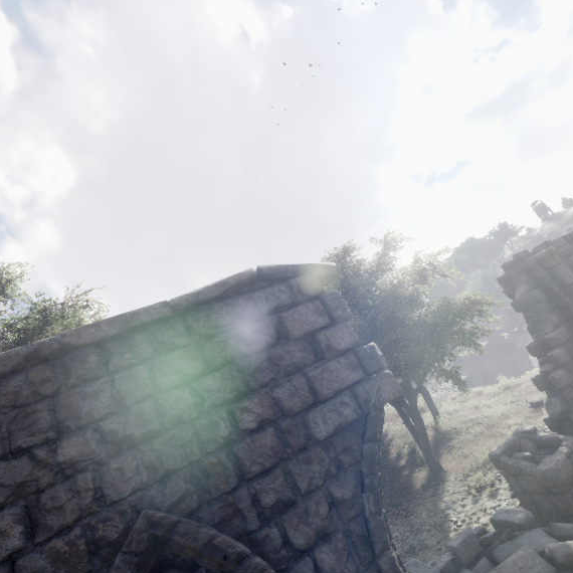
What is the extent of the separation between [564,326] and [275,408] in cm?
994

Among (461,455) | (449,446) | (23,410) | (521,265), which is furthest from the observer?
(449,446)

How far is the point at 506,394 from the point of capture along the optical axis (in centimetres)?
1759

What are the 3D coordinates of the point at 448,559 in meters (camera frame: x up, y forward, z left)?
(-5.16, 5.89, -3.06)

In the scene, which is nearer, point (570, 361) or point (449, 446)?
point (570, 361)

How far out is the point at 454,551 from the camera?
5928mm

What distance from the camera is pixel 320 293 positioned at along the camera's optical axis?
4642mm

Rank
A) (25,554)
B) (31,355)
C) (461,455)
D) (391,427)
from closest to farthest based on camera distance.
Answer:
(25,554) → (31,355) → (461,455) → (391,427)

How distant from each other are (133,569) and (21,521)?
109 centimetres

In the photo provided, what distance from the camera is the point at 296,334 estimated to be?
4.22 m

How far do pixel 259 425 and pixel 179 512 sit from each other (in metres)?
1.11

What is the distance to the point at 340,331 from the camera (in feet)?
14.4

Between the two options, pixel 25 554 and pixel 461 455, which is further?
pixel 461 455

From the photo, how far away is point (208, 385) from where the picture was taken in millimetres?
3733

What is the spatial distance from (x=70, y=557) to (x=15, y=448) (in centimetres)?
113

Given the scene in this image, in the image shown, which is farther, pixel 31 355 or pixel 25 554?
pixel 31 355

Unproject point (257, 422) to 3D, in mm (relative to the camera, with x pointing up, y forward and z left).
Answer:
(-1574, 3640, 329)

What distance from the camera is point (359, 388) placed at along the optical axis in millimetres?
4048

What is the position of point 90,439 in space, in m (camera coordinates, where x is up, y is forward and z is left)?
(-1.57, 3.24, 2.00)

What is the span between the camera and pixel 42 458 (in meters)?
3.08

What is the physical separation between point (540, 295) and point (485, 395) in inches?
471

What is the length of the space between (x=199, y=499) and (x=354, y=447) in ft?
5.82

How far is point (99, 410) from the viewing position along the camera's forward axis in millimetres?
3381
